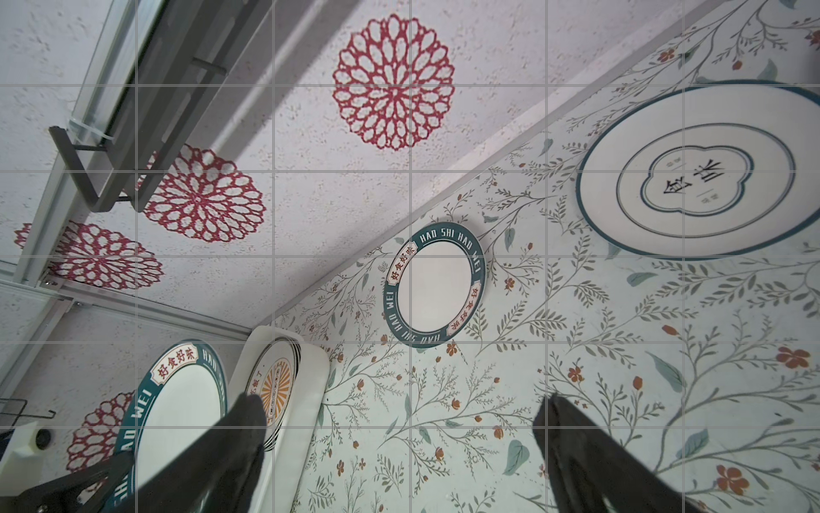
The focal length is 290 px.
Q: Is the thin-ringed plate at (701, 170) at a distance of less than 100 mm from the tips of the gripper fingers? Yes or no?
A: no
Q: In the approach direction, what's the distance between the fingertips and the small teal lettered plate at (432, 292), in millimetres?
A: 289 mm
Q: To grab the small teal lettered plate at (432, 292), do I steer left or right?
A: right
